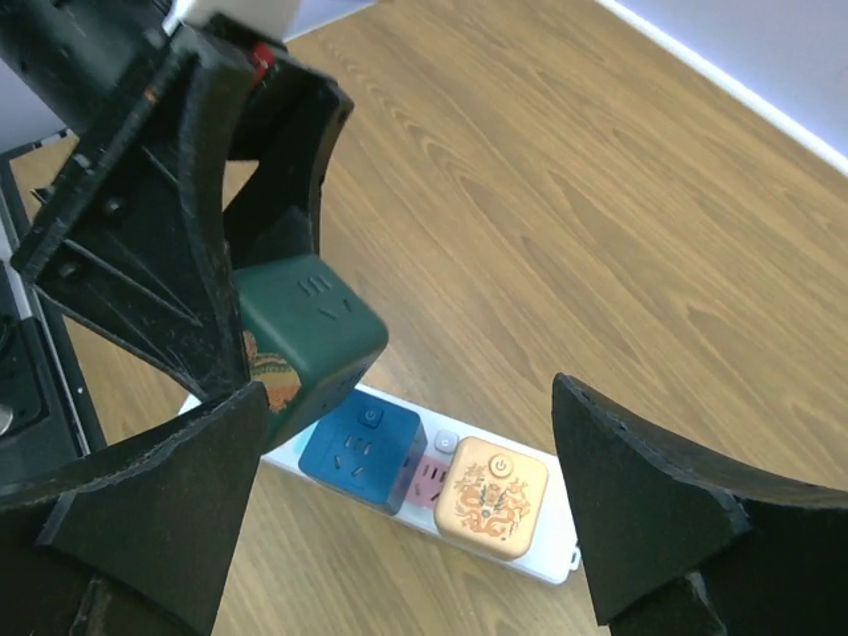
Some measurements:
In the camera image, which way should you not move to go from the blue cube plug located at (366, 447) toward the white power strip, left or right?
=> left
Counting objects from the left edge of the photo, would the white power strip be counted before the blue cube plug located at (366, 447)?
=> no
